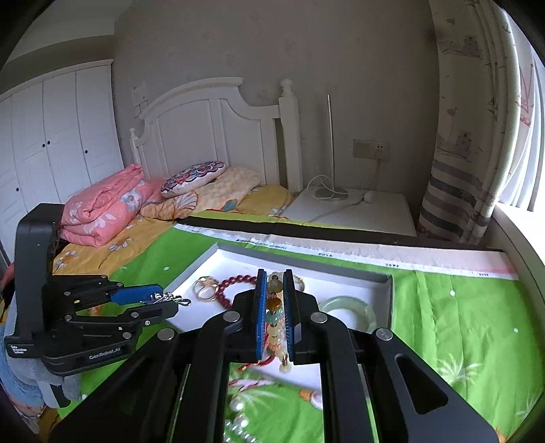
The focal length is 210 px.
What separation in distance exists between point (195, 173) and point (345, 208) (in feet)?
2.38

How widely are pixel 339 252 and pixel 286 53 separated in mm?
993

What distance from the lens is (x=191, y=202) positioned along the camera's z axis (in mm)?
885

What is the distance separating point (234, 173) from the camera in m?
1.08

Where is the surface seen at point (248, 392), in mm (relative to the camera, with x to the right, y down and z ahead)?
(-27, 173, 164)

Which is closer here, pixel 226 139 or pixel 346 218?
pixel 346 218

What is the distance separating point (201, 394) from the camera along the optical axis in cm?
4.2

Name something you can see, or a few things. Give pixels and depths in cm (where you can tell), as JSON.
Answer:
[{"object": "multicoloured bead bracelet", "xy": [274, 308]}, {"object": "nightstand", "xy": [358, 208], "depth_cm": 80.2}, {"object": "jade bangle", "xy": [347, 307]}]

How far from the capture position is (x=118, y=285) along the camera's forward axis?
0.17 metres

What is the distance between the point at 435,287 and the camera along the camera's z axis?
0.798 ft

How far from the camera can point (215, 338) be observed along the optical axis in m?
0.07

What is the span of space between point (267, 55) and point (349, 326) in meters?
1.17

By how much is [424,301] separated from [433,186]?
55.6 cm

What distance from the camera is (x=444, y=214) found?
53.9cm

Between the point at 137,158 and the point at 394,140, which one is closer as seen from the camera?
the point at 394,140

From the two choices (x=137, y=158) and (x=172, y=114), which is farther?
(x=137, y=158)

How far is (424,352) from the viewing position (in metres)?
0.16

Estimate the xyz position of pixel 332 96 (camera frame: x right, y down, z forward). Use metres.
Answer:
(0.273, -0.596, 0.817)
